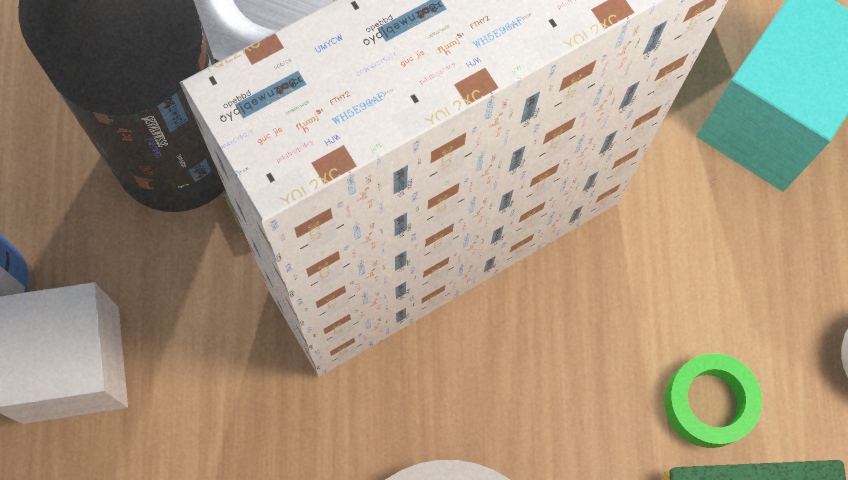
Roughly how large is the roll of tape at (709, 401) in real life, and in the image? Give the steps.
Real size ~ 5.2 cm
Endpoints: (670, 421), (755, 379)
Apparent size = sqrt((755 - 670)**2 + (421 - 379)**2) = 95 px
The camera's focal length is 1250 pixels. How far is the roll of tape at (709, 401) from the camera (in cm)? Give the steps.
Distance = focal length * real size / apparent size = 1250 * 5.2 / 95 = 68.4 cm
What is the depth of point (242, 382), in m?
0.695
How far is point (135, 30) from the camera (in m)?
0.529
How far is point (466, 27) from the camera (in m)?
0.433
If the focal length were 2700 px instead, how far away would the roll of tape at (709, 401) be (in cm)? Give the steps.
Distance = focal length * real size / apparent size = 2700 * 5.2 / 95 = 147.8 cm
